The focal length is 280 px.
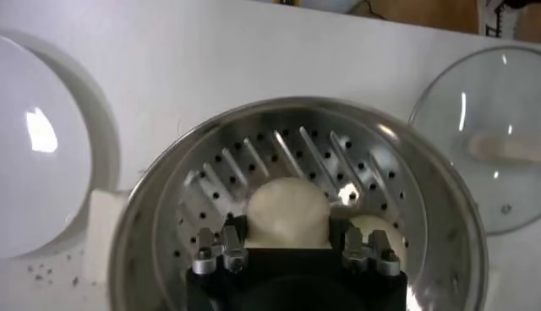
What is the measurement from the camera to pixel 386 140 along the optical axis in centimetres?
26.0

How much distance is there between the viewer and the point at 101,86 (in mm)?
395

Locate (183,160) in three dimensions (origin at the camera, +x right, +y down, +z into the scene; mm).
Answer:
(-85, 1, 261)

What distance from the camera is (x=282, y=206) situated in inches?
8.95

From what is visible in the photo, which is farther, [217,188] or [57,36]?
[57,36]

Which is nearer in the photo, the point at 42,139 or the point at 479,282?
the point at 479,282

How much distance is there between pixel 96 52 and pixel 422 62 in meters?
0.474

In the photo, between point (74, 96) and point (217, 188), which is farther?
point (74, 96)

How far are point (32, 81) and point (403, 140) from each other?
1.524ft

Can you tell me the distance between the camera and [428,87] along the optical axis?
1.395ft

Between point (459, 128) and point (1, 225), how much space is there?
70.7 centimetres

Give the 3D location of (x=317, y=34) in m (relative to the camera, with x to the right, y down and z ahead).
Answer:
(0.064, -0.181, 0.406)

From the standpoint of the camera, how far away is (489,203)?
45.1 cm

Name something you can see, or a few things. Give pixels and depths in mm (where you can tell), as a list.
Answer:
- held bun (287, 211): 226 mm
- neighbour (365, 223)

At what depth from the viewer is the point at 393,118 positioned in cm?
19.9

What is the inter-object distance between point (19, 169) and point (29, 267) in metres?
0.160

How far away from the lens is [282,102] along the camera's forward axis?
7.65 inches

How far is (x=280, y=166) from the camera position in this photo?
0.901 feet
